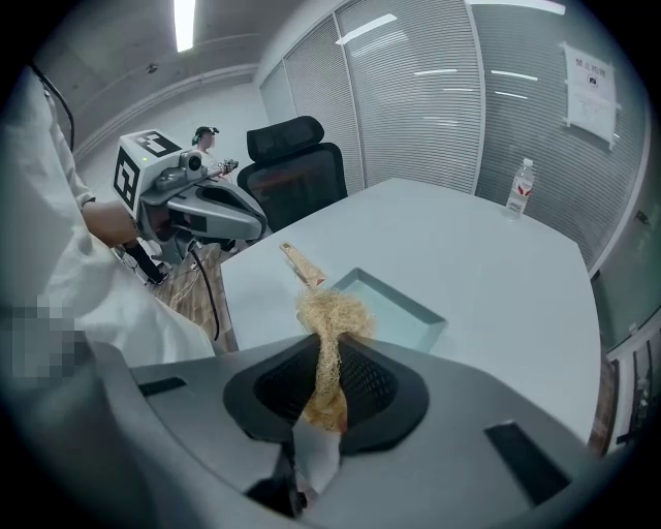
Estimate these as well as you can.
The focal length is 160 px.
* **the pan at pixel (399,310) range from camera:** 24.5 cm
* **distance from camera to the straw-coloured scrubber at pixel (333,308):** 11.5 cm
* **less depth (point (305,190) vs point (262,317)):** point (262,317)
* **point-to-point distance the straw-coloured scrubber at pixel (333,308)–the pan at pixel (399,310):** 17.8 cm
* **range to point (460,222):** 38.7 cm
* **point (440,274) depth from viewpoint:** 27.9 cm
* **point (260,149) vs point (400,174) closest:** point (260,149)
